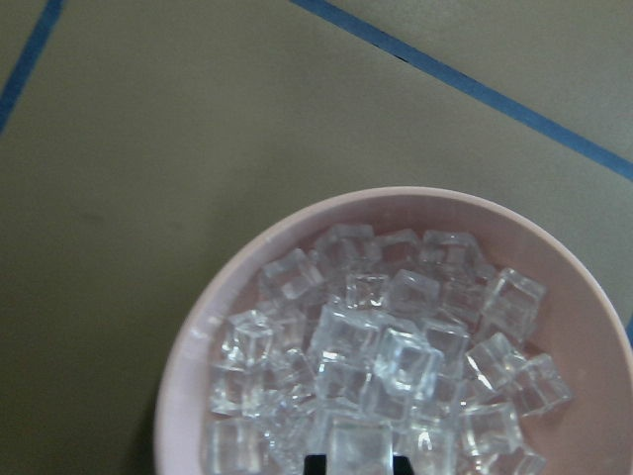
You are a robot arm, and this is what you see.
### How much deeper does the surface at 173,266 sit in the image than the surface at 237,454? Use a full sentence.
Along the optical axis, the surface at 173,266 is offset behind the surface at 237,454 by 5.0 centimeters.

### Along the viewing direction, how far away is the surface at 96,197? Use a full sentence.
The camera sees the surface at 96,197 at a depth of 26.8 centimeters.

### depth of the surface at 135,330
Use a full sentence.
Judging by eye, the surface at 135,330 is 27.1 centimeters from the camera.

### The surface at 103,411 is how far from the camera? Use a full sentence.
In camera coordinates, the surface at 103,411 has a depth of 27.0 centimeters.

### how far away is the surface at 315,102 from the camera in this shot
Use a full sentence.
From the lens, the surface at 315,102 is about 27.8 centimeters away.

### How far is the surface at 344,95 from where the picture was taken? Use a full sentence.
The range from the camera to the surface at 344,95 is 28.0 centimeters.

